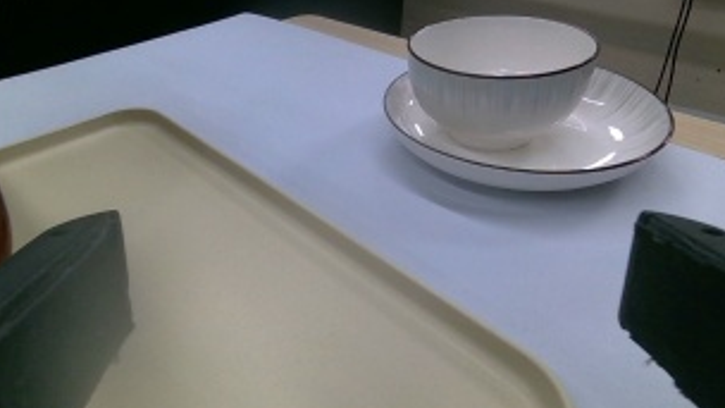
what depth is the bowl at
27.7 cm
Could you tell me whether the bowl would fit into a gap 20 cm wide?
yes
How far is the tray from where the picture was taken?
21.2 cm
